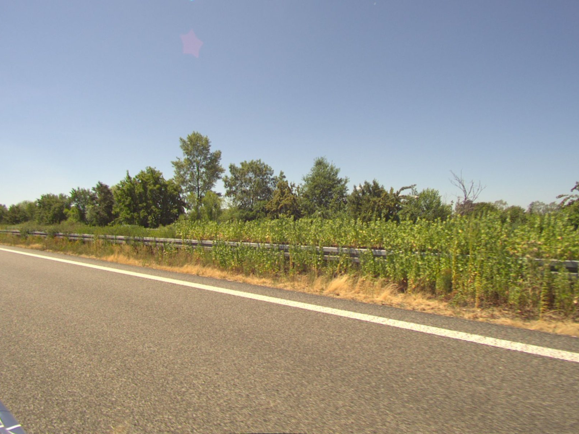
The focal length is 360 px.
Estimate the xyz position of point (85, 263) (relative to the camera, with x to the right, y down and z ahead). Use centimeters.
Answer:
(-704, 157, 1210)

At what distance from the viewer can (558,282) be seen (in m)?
5.29

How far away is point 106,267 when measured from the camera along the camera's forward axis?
11.4 meters

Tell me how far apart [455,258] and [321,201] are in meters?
30.6

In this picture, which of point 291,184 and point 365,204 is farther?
point 291,184

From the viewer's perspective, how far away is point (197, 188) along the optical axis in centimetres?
5781

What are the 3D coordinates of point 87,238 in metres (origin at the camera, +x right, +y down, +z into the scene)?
(-9.22, 0.96, 16.03)

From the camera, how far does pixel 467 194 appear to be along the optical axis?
29.5m

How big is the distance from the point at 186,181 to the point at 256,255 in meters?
53.2

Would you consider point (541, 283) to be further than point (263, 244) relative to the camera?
No

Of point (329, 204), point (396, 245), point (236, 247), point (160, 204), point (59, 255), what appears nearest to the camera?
point (396, 245)

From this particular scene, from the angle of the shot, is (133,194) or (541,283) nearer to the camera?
(541,283)

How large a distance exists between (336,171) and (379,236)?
3087 centimetres

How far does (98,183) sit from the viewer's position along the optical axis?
215ft

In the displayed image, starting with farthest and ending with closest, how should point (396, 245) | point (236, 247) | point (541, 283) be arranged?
1. point (236, 247)
2. point (396, 245)
3. point (541, 283)

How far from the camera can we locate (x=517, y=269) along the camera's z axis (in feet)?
20.0

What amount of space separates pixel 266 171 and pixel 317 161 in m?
7.81

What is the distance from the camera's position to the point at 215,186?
61.8 metres

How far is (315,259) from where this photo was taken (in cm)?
877

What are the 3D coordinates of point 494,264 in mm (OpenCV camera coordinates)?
(3497, 795, 6388)

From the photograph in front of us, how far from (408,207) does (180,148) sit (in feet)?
126

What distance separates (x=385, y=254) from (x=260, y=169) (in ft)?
122

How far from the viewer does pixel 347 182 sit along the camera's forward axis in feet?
123
